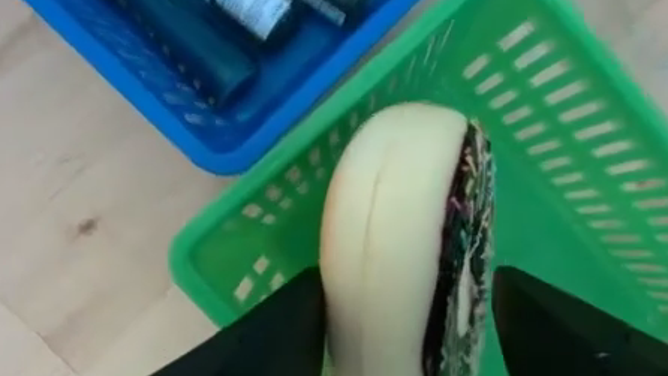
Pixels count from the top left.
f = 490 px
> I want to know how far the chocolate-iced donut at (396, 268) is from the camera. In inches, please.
around 3 in
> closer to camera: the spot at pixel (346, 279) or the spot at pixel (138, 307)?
the spot at pixel (346, 279)
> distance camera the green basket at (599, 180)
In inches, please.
around 6 in
